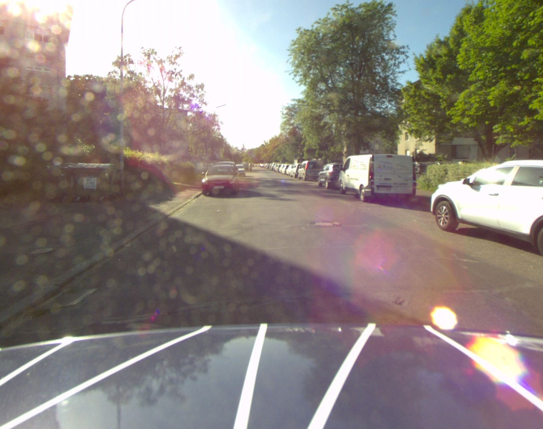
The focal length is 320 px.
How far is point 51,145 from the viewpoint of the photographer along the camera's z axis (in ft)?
53.1

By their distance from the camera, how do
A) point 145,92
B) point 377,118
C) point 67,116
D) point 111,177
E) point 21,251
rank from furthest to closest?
point 145,92 > point 377,118 > point 67,116 > point 111,177 > point 21,251

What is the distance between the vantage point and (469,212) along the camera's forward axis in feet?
22.1

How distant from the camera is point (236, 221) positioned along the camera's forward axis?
9297 millimetres

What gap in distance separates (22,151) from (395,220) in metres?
14.0

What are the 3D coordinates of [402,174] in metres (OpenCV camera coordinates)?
(4.94, -1.57, 12.15)

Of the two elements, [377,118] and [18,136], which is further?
[377,118]

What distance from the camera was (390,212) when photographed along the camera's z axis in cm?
1142

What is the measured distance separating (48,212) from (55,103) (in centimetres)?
2381

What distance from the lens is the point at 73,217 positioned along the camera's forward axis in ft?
30.7

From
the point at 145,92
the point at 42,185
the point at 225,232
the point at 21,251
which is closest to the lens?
the point at 21,251

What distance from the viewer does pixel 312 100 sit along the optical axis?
1482 inches

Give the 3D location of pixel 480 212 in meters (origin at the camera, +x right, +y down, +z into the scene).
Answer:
(4.14, -0.07, 6.51)

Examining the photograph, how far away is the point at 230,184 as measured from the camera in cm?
1528

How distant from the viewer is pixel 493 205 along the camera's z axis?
20.3ft

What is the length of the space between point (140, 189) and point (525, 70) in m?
15.9

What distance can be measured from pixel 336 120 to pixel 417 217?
2508 centimetres

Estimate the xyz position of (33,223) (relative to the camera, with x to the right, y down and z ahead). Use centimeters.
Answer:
(-633, 21, 848)

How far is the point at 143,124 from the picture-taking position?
4106 centimetres

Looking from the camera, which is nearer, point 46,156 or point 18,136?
point 18,136

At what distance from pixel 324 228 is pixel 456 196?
3.07 m

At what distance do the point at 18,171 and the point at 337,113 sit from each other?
31.0 m

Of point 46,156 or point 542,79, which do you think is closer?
point 542,79
